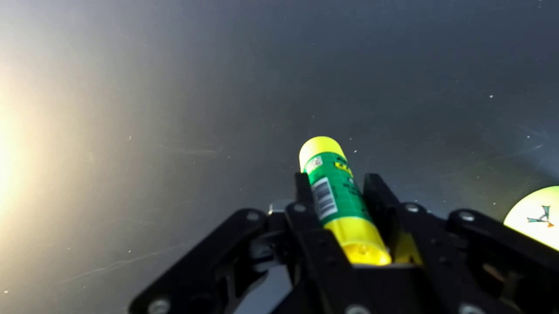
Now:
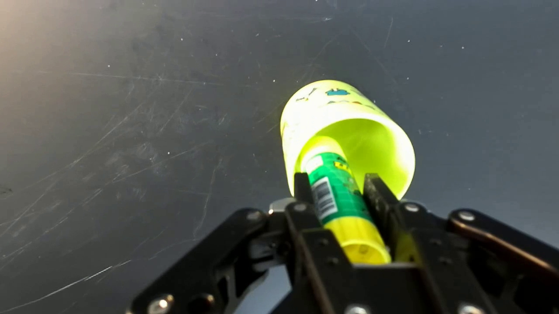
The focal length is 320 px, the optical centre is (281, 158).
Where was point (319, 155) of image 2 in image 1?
moved
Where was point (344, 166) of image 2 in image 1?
moved
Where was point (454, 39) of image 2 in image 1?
out of view
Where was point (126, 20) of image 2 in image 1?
hidden
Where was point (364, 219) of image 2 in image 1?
moved
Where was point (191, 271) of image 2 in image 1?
on the gripper
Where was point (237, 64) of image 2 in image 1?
[462, 201]
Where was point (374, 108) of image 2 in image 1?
out of view
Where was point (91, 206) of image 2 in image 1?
out of view
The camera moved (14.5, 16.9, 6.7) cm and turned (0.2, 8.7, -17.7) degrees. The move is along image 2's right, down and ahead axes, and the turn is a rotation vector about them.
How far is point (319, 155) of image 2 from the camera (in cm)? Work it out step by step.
In image 1: it moved, so can't triangulate
Depth ≈ 19.3 cm
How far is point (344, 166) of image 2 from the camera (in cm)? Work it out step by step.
In image 1: it moved, so can't triangulate
Depth ≈ 18.0 cm
